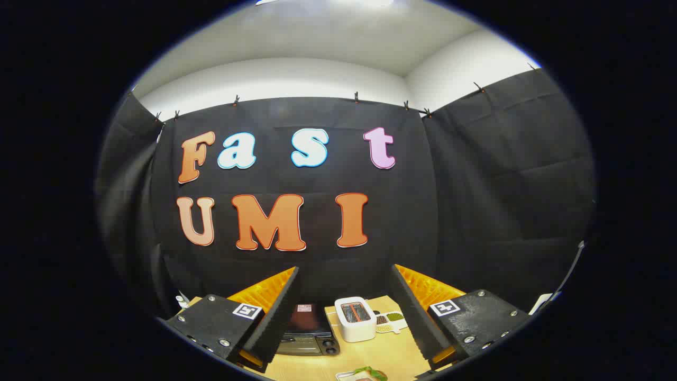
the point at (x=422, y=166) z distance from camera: 0.968 m
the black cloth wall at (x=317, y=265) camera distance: 0.744 m
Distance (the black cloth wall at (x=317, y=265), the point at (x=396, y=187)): 0.604 m
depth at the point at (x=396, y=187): 0.898 m
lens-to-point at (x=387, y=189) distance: 0.884 m
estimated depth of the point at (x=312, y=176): 0.806 m
